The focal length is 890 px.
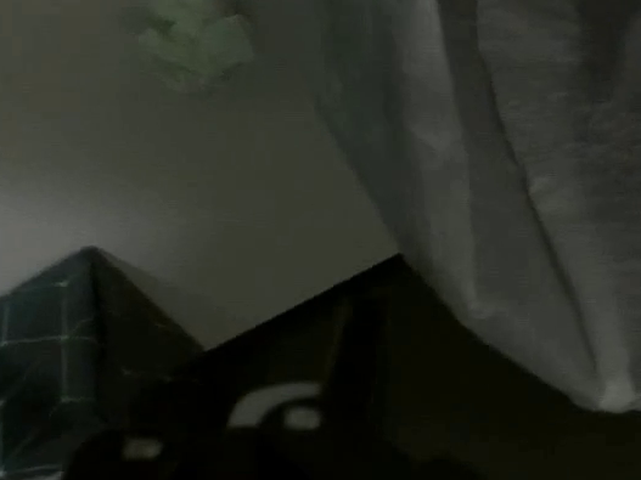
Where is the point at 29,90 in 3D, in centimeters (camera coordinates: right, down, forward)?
(-14.1, -7.4, 46.7)

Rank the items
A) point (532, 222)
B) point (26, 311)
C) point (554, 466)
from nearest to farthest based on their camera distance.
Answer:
point (532, 222) < point (554, 466) < point (26, 311)

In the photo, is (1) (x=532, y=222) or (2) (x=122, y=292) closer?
(1) (x=532, y=222)

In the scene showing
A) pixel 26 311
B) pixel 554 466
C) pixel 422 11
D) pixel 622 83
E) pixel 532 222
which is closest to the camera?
pixel 422 11

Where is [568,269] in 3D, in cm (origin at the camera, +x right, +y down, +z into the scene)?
(8.1, 1.0, 28.4)

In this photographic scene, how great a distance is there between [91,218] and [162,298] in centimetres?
7.1

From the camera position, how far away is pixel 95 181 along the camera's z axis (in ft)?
1.657

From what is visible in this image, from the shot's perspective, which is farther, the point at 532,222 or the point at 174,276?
the point at 174,276

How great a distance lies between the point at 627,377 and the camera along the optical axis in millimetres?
267

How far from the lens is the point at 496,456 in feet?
1.508

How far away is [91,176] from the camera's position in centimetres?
50.3

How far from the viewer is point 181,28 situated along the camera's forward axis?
1.431ft

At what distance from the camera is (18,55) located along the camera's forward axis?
17.90 inches

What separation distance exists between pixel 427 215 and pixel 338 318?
0.364 meters

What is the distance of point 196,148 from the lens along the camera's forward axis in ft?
1.655

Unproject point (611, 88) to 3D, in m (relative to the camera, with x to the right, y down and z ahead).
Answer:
(0.119, -0.063, 0.354)

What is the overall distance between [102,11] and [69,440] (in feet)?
0.671

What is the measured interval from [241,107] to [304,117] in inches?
1.40

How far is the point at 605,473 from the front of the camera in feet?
1.401

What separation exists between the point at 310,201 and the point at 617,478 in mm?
238

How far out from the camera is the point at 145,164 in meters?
0.505

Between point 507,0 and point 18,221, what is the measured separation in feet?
0.956

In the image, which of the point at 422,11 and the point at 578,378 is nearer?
the point at 422,11
